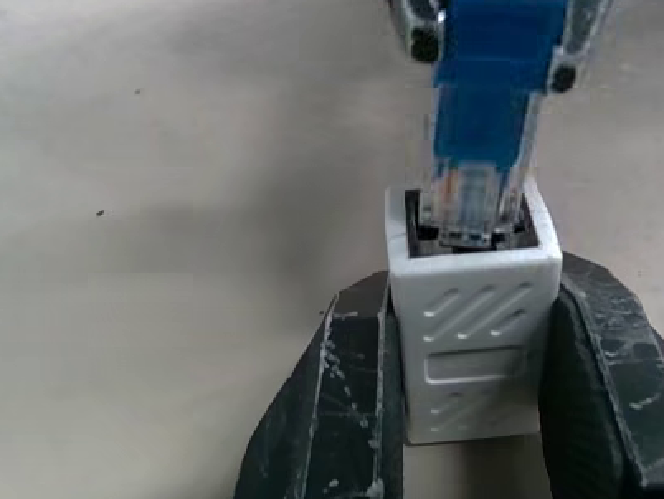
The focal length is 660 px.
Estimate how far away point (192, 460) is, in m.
0.090
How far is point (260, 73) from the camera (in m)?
0.153
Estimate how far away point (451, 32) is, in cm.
6.3
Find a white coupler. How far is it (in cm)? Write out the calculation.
Location: (473, 344)
Edges: (398, 317), (551, 303)
Size in pixels = sqrt((551 - 398)^2 + (317 - 303)^2) = 154 px
Physical size: about 1.9 cm
Distance = focal length * physical size / size in pixels = 660 * 1.9 / 154 = 8.1 cm
